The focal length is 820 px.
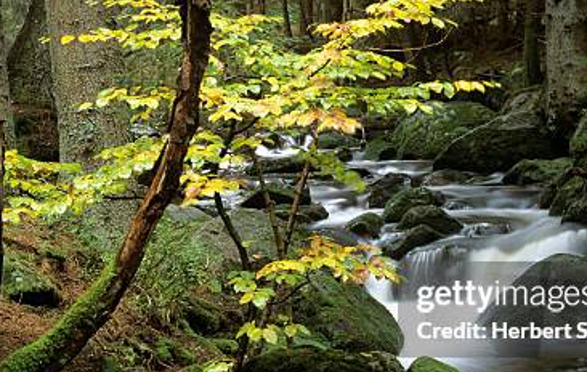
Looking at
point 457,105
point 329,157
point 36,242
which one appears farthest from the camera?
point 457,105

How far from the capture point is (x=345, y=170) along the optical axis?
3.95 meters

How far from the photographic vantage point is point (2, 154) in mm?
3295

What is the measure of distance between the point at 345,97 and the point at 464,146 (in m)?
12.1

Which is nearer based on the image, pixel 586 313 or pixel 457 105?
pixel 586 313

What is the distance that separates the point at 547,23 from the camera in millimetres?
14346

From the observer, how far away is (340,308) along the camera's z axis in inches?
270

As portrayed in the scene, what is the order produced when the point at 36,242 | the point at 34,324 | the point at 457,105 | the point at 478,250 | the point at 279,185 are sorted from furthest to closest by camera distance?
the point at 457,105 > the point at 279,185 > the point at 478,250 > the point at 36,242 > the point at 34,324

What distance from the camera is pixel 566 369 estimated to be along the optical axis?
26.4 ft

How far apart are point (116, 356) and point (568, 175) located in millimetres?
8857

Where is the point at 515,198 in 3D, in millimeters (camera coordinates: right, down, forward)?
(3497, 190, 12761)

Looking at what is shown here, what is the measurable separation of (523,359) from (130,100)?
6.01 metres

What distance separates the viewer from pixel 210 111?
394 cm

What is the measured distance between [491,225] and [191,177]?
8568mm

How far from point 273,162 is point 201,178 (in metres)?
12.5

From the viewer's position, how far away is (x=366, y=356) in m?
4.44

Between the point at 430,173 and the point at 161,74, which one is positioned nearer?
the point at 161,74

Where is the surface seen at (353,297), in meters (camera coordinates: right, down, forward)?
(0.55, 1.02, 7.41)

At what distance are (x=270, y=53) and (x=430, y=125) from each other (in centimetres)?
1406

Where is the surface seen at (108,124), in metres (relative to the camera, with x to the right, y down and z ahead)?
(-1.48, -0.49, 6.54)

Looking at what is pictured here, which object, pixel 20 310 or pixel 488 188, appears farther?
pixel 488 188

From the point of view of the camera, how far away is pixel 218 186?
3.45 m

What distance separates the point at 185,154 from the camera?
3090 mm
